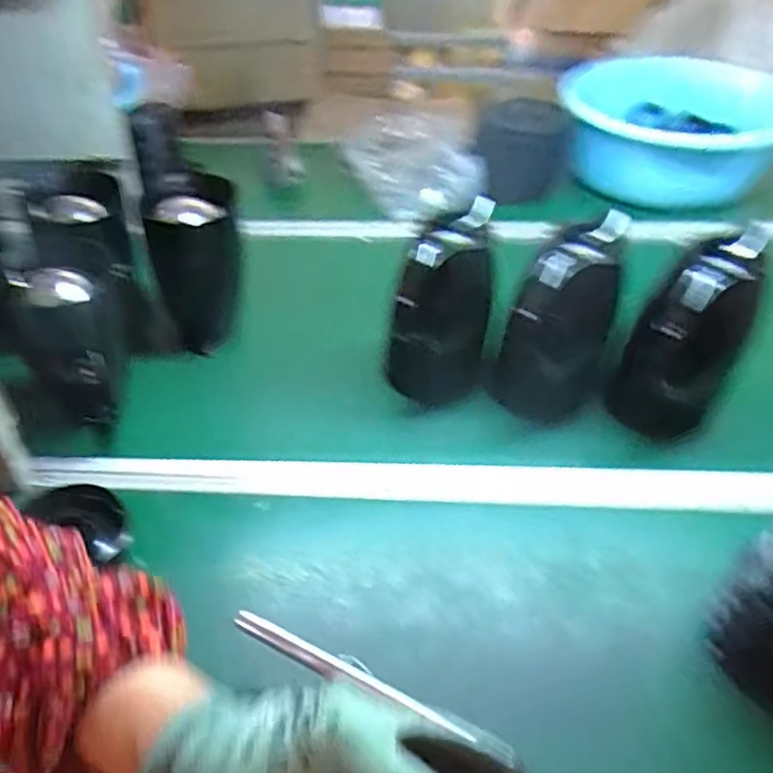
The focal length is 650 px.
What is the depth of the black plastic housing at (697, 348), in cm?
70.5
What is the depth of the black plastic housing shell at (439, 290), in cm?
77.3
